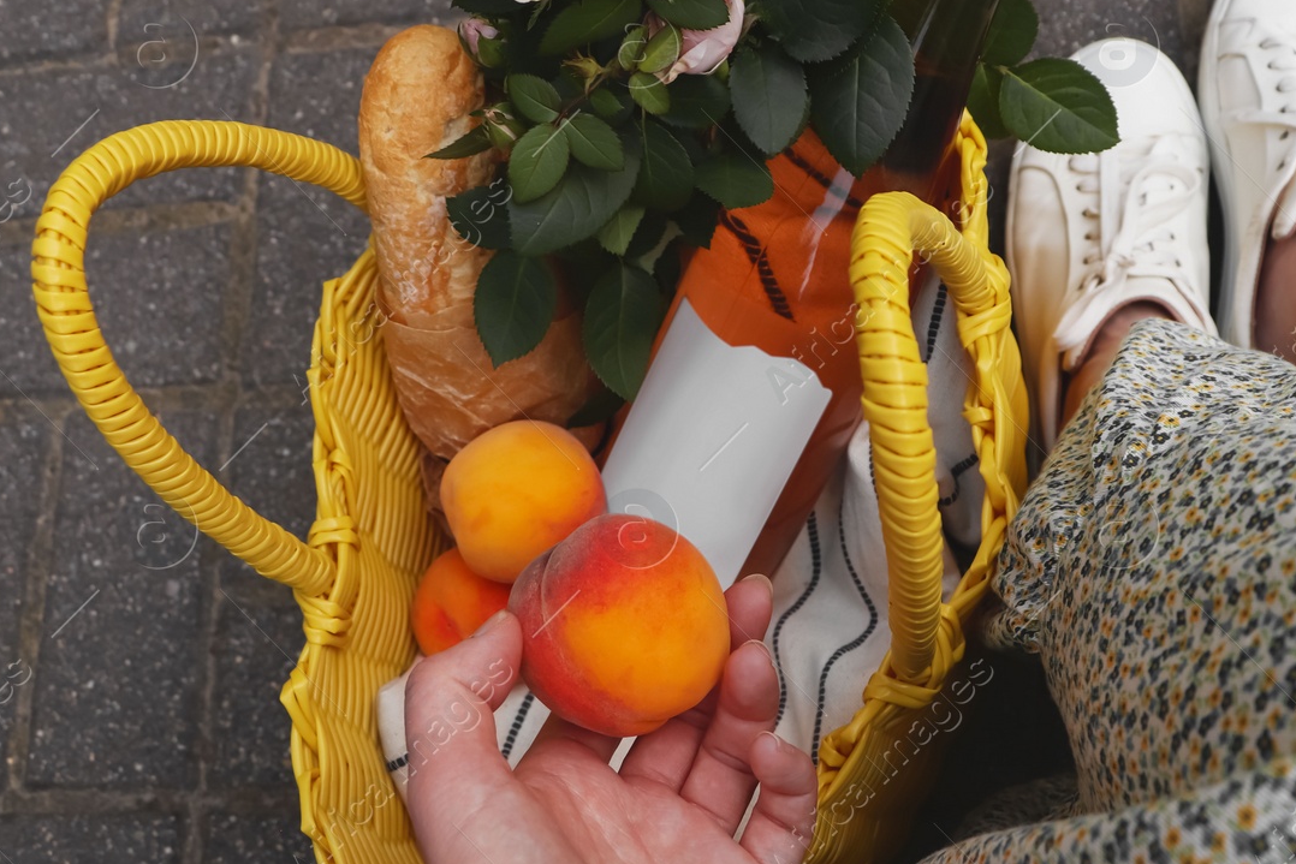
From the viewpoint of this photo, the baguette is 531 millimeters away.
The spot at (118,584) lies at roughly 727 millimeters from the camera.
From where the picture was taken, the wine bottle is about 549 millimeters away.
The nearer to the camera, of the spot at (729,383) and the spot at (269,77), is the spot at (729,383).
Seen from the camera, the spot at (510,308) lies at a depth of 512 millimeters.
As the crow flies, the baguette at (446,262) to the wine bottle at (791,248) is 116 millimeters.
